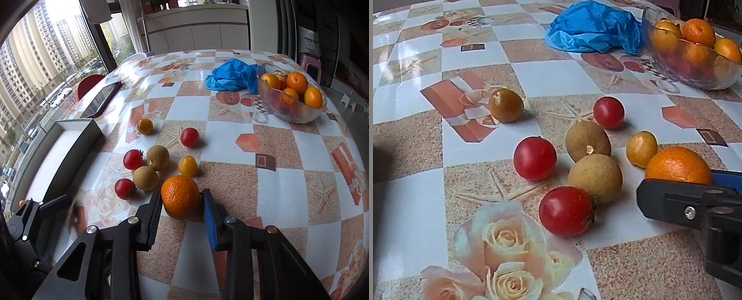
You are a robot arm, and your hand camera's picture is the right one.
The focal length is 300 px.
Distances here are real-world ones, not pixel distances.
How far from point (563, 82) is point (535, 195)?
0.424 ft

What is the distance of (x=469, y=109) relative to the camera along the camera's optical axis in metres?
0.210

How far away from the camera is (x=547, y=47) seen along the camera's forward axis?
313 millimetres

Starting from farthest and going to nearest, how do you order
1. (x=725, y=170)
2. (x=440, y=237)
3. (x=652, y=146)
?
(x=725, y=170), (x=652, y=146), (x=440, y=237)

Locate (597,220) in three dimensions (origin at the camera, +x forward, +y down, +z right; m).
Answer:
(0.147, 0.035, 0.021)

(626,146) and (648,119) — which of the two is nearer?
(626,146)

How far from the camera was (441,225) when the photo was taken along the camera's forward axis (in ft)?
0.436

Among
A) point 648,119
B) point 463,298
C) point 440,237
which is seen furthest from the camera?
point 648,119

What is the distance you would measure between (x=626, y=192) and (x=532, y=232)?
60 millimetres

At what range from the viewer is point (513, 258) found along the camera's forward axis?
12.5 cm

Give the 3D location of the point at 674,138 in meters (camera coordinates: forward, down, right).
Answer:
(0.211, -0.012, 0.088)

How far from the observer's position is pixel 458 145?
17.8 centimetres

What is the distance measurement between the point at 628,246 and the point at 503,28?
0.322 meters

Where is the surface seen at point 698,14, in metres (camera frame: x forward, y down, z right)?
(2.033, -1.144, 1.162)

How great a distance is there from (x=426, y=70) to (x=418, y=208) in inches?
6.80

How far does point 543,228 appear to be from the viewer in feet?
0.458

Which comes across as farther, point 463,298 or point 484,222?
point 484,222

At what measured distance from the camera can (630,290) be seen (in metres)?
0.120

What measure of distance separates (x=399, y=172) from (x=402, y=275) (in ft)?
0.232

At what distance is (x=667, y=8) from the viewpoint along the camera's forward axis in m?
1.583

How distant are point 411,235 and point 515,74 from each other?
17.3cm

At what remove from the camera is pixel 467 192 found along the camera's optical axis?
15.1cm

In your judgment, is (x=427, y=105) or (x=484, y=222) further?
(x=427, y=105)
